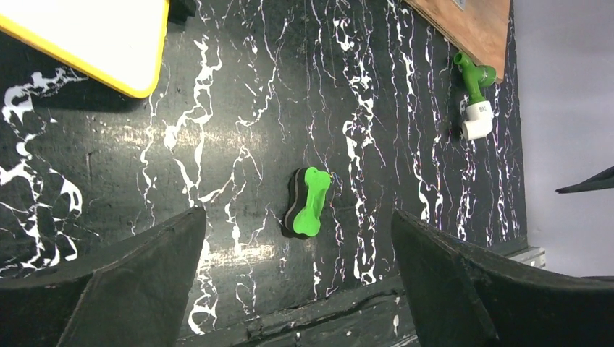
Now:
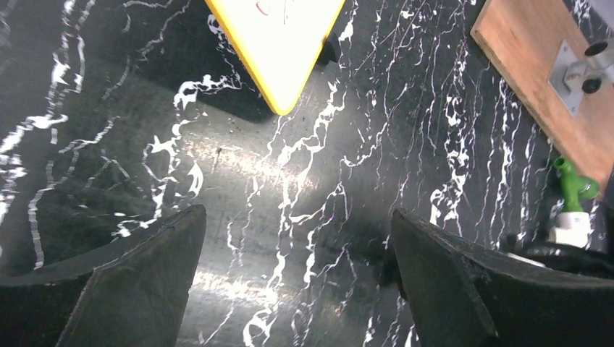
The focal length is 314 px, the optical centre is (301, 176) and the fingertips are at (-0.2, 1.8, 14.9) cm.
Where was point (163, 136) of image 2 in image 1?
[8, 161]
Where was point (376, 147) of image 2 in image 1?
[271, 96]
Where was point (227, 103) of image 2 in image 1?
[78, 100]
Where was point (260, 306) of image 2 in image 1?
[197, 294]
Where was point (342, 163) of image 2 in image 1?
[238, 125]
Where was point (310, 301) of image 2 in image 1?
[249, 270]
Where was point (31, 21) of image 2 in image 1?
out of view
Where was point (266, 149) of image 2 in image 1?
[146, 137]
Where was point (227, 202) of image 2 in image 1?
[121, 207]
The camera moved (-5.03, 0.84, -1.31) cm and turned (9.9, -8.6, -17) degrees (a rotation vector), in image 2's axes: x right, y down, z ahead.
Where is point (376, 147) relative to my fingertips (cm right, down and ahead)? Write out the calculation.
Same point in image 1: (271, 96)
Lens distortion: small
With the camera's turn undone = (271, 96) rotated by (-9.9, 8.6, 17) degrees = (334, 153)
Shift in x = 334 - 376 = -42 px
Pixels from centre = 334 - 301 = 33 px
Depth = (focal length * move right - pixels from centre * move ahead) / shift = (314 * (-5.03) - 33 * (-1.31)) / (-42) = (-1579.42 - (-43.23)) / (-42) = -1536.19 / (-42) = 36.6 cm
Right of the camera = (x - centre x) * depth / focal length = (376 - 301) * 36.6 / 314 = 8.7 cm
Down from the camera = (y - centre y) * depth / focal length = (147 - 176) * 36.6 / 314 = -3.4 cm
From the fingertips = (right, down, depth) - fingertips = (8.7, -3.4, 36.6) - (-0.2, 1.8, 14.9) = (8.9, -5.2, 21.7) cm
Between the fingers? no
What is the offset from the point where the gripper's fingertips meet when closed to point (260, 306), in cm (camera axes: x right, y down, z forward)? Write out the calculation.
Same point in image 1: (197, 294)
Lens distortion: small
With the camera's turn undone = (197, 294) rotated by (-9.9, 8.6, 17) degrees = (203, 322)
Shift in x = 203 - 260 = -57 px
Pixels from centre = 203 - 301 = -98 px
Depth = (focal length * move right - pixels from centre * move ahead) / shift = (314 * (-5.03) - (-98) * (-1.31)) / (-57) = (-1579.42 - 128.38) / (-57) = -1707.8 / (-57) = 30.0 cm
Right of the camera = (x - centre x) * depth / focal length = (260 - 301) * 30.0 / 314 = -3.9 cm
Down from the camera = (y - centre y) * depth / focal length = (306 - 176) * 30.0 / 314 = 12.4 cm
From the fingertips = (right, down, depth) - fingertips = (-3.9, 12.4, 30.0) - (-0.2, 1.8, 14.9) = (-3.7, 10.6, 15.1) cm
Between the fingers? no
